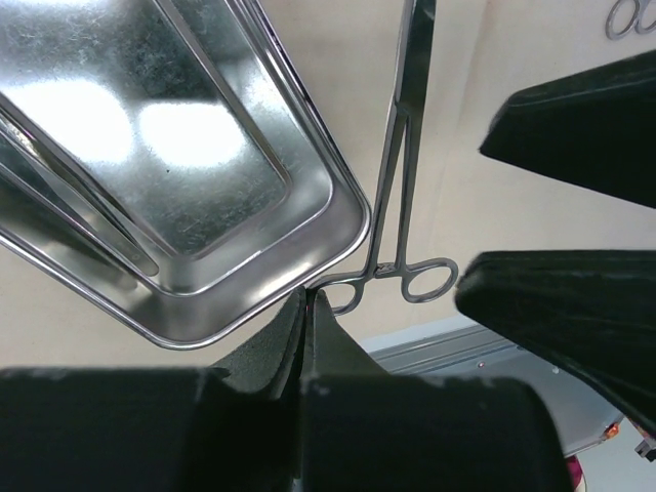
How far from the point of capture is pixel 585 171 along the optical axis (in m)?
0.094

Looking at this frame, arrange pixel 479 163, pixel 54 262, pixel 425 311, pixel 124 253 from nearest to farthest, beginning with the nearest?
pixel 54 262 → pixel 124 253 → pixel 479 163 → pixel 425 311

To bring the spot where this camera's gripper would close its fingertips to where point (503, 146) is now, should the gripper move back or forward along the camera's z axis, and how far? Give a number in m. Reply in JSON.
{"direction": "back", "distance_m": 0.054}

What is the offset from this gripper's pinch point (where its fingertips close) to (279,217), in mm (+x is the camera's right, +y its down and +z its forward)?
(-27, -40, 130)

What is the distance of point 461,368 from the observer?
1.637 feet

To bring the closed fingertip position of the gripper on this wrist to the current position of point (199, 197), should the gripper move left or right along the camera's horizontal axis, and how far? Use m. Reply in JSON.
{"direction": "left", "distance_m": 0.074}

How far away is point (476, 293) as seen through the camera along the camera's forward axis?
70 mm

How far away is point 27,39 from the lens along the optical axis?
180 mm

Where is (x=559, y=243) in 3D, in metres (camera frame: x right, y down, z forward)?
(0.239, -0.007, 0.409)

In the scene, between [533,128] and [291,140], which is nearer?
[533,128]

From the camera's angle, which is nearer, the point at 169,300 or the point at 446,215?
the point at 169,300

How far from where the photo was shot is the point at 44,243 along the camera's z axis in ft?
0.695

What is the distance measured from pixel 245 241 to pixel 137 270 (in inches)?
2.86

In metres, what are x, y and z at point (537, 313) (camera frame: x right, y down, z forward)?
(0.035, 0.010, 0.066)

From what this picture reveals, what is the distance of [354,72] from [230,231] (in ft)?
0.419

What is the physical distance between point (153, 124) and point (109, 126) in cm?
2.2

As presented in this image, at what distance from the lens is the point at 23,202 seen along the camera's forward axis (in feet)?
0.713

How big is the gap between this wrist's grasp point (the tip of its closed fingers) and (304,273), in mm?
113

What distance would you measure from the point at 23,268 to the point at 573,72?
0.393m

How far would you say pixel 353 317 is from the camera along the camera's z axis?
1.201 feet

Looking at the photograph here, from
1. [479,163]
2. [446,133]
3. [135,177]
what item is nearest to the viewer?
[135,177]

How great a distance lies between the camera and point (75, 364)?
29.3 cm

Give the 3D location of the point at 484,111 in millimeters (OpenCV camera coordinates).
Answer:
(113, -99, 285)

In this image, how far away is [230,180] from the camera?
9.89 inches

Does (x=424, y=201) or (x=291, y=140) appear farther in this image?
(x=424, y=201)

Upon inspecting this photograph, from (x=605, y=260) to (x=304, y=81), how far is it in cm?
20.9
